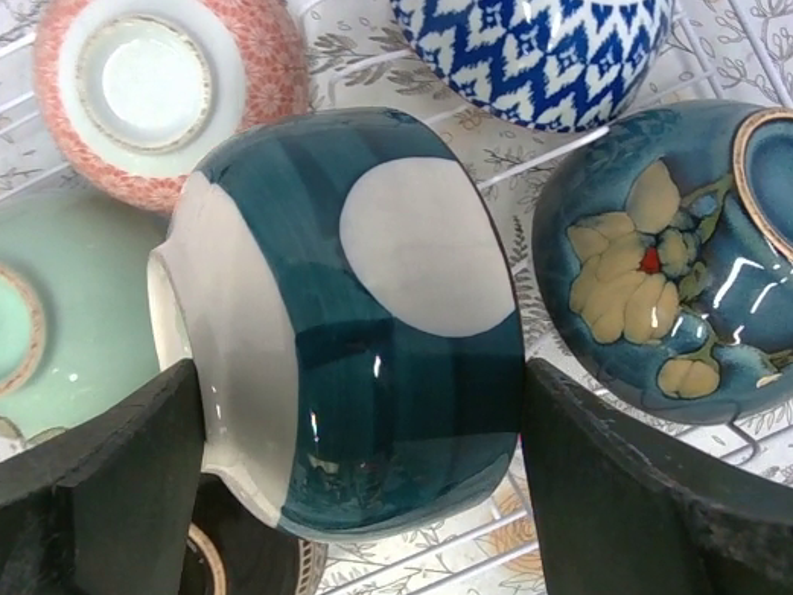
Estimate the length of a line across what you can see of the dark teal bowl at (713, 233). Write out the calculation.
Physical span ≈ 10.7 cm
Edge pixels: (667, 107), (768, 409)
Span in the image = √((768 − 667)² + (409 − 107)²) = 318 px
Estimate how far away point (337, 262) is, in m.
0.13
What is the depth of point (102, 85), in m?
0.24
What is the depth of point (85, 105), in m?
0.24
